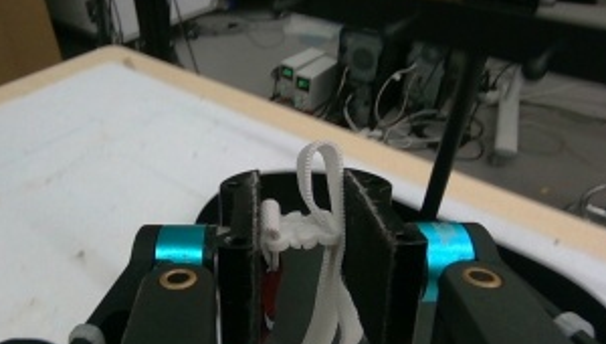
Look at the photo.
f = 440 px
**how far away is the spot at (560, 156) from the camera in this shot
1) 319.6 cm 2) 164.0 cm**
2

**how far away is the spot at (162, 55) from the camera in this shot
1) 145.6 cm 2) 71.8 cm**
1

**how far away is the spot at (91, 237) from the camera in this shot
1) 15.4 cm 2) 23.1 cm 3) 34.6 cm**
3

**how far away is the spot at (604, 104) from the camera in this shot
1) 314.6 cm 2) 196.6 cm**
2

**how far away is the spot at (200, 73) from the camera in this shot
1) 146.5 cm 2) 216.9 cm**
2

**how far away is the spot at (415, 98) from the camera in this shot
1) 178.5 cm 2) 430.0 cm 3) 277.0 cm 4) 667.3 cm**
1

